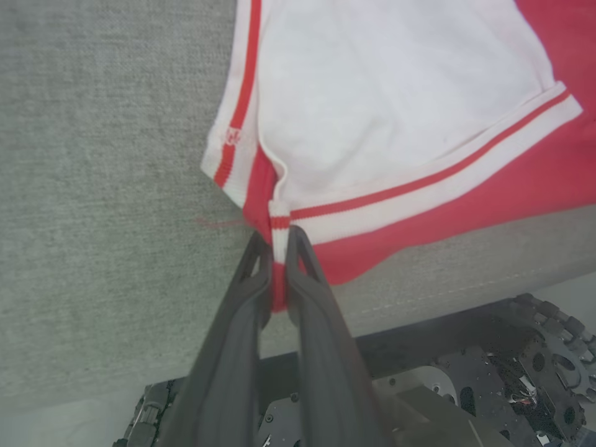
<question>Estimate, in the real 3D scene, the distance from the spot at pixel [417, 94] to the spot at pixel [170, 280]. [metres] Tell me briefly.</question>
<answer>Straight line: 0.125 metres.</answer>
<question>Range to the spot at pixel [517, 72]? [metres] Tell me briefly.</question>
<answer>0.137 metres, roughly.</answer>
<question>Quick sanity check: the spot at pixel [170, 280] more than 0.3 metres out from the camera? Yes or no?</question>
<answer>No.</answer>
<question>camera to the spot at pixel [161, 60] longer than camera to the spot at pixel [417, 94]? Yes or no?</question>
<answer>No.</answer>
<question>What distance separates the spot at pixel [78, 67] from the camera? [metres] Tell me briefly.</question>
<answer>That's 0.095 metres.</answer>
